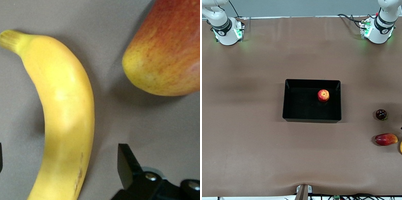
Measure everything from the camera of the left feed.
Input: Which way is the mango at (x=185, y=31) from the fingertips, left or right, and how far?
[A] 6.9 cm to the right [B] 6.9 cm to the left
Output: A
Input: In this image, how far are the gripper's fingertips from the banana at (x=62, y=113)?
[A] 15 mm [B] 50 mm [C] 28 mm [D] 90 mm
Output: B
